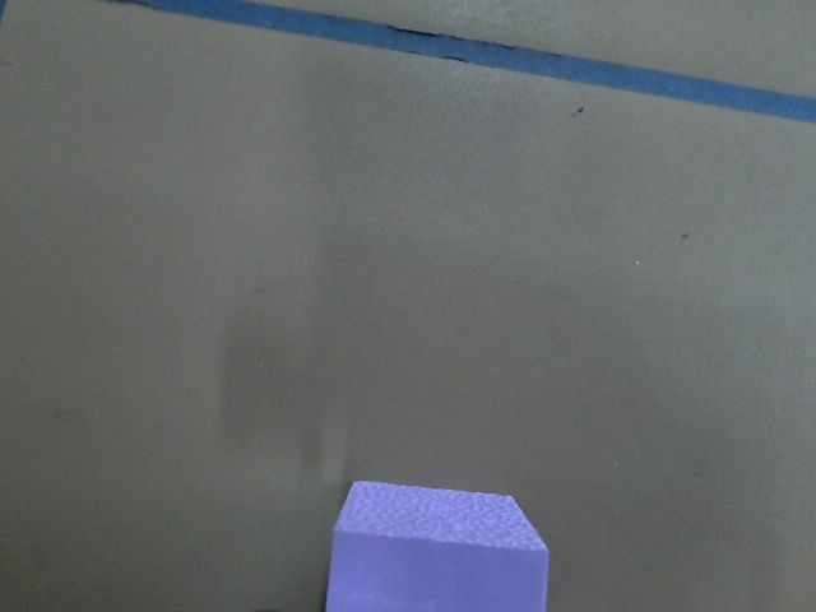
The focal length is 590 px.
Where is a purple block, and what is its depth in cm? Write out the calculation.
Pixel: (415, 548)
Edges: (333, 546), (545, 546)
Size in the image = 545 - 333 = 212 px
Actual size ~ 5.9 cm
Distance = focal length * actual size / size in the image = 590 * 5.9 / 212 = 16.4 cm
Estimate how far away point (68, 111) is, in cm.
23.6
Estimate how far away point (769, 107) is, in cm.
23.7
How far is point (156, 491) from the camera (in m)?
0.224
